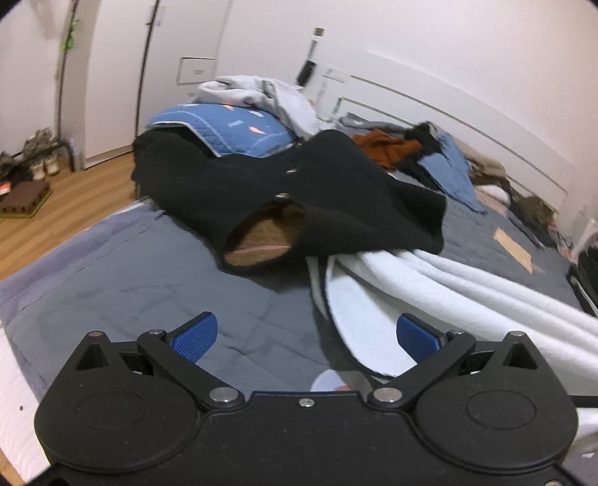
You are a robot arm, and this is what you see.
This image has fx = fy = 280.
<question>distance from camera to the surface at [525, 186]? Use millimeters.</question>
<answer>1344</answer>
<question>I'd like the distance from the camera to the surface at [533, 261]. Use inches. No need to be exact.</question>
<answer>30</answer>
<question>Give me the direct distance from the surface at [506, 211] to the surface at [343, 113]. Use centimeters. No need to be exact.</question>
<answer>113</answer>
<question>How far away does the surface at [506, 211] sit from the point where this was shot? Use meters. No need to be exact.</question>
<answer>1.15</answer>
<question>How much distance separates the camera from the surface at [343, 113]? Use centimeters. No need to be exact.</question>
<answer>162</answer>
